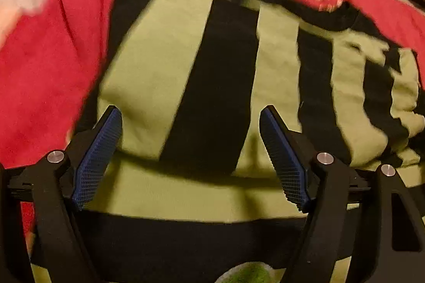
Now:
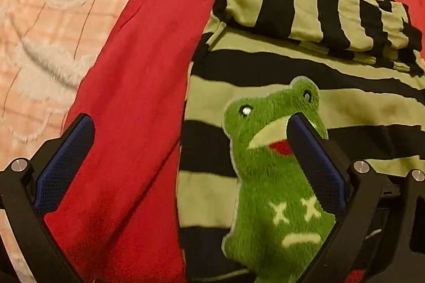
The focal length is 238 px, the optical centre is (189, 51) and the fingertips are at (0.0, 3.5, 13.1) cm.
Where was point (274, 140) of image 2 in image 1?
out of view
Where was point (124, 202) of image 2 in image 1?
out of view
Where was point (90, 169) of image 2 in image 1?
out of view
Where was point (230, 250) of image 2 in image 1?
out of view
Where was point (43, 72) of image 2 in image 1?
out of view
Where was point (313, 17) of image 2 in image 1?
[290, 112]
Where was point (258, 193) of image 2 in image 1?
out of view
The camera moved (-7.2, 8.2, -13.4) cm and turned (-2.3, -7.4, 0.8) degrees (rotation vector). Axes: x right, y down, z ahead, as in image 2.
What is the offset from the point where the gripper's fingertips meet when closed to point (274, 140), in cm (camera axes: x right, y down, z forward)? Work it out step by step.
Match in image 1: out of view, so can't triangulate
Estimated depth ~ 17.1 cm
Right of the camera ~ 6.7 cm
Down from the camera ~ 7.0 cm
From the fingertips = (right, down, depth) - fingertips = (6.7, 7.0, 17.1) - (0.0, 3.5, 13.1) = (6.7, 3.5, 4.0) cm
Would the fingertips close on that exact spot? no
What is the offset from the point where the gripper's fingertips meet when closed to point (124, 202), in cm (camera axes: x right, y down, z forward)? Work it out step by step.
Match in image 1: out of view, so can't triangulate
Estimated depth ~ 14.2 cm
Right of the camera ~ -4.7 cm
Down from the camera ~ 10.9 cm
From the fingertips = (right, down, depth) - fingertips = (-4.7, 10.9, 14.2) - (0.0, 3.5, 13.1) = (-4.7, 7.4, 1.1) cm
Would the fingertips close on that exact spot? no
